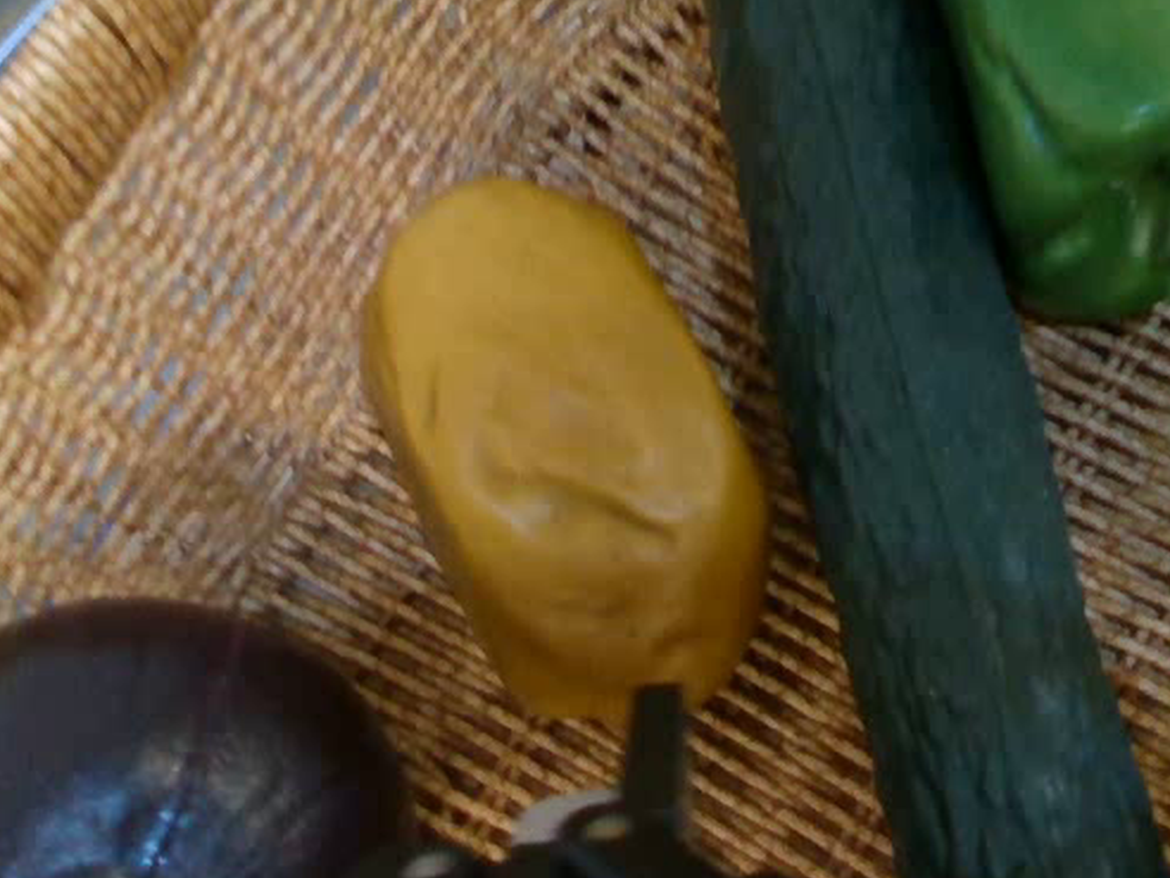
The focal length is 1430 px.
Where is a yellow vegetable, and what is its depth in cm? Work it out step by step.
Position in the image: (562, 427)
Edges: (424, 519), (713, 378)
Apparent span = √((713 - 424)² + (519 - 378)²) = 322 px
Physical span ≈ 4.8 cm
Depth = focal length · physical span / apparent span = 1430 · 4.8 / 322 = 21.3 cm
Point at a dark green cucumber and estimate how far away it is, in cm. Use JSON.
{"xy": [1016, 805], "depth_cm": 18.6}
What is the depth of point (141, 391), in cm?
25.1
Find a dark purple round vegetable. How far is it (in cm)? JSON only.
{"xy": [165, 781], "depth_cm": 19.7}
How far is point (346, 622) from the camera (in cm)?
26.3
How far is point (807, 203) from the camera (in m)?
0.22
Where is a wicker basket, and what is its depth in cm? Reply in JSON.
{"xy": [174, 189], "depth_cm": 24.5}
